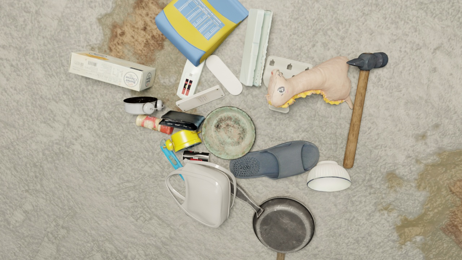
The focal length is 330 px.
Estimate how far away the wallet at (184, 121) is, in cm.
94.9
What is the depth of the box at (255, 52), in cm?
88.4
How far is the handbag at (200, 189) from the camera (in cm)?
99.0
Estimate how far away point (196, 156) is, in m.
0.983
